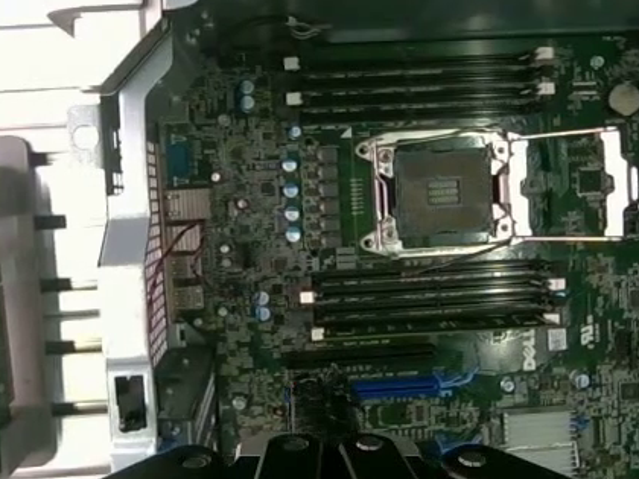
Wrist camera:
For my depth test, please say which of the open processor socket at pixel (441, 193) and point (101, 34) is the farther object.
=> the open processor socket at pixel (441, 193)
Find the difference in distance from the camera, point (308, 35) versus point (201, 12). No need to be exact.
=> around 60 millimeters
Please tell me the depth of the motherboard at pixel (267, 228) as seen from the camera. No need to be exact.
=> around 357 millimeters
